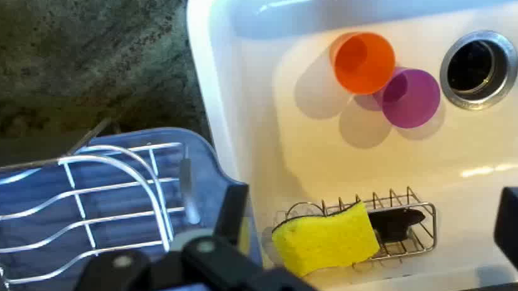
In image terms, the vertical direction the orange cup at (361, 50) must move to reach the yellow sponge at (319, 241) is down.
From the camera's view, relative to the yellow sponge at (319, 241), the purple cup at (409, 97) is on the right.
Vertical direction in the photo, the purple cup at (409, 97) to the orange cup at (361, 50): up.
